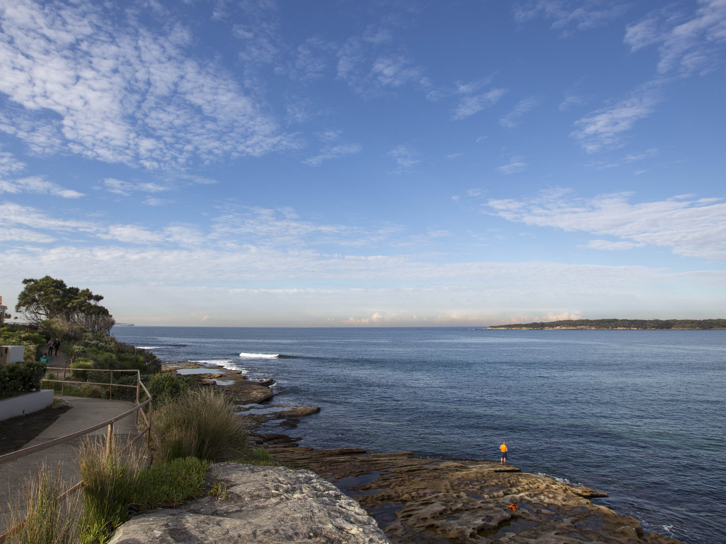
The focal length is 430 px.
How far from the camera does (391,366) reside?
5973cm

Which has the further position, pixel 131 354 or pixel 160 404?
pixel 131 354

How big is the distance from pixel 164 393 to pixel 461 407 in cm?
2121

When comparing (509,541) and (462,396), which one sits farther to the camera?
(462,396)

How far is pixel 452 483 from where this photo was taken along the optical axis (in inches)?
574

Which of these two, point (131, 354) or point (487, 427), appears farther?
point (131, 354)

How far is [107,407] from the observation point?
14.5 m

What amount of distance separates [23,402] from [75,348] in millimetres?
24941

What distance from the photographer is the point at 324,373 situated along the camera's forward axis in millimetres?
52408

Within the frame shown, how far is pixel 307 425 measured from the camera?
2504cm

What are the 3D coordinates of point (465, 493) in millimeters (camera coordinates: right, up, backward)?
(3351, -7251, -13760)

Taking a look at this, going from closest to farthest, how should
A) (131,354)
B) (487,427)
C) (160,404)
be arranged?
(160,404)
(487,427)
(131,354)

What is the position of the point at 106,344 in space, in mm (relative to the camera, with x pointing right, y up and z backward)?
(-26699, -7653, -45050)

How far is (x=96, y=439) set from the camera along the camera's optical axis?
25.9ft

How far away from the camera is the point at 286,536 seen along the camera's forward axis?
20.4 ft

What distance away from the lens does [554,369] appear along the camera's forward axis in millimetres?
55521

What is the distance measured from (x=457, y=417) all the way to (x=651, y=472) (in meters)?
11.5

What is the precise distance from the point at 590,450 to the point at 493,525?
38.6ft

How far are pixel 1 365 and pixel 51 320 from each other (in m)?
41.4

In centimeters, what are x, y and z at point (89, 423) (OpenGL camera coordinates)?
(-742, -414, -1174)

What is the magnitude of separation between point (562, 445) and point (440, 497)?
11108 mm

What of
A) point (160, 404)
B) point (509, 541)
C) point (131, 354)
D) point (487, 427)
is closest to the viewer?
point (509, 541)

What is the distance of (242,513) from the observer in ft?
22.6
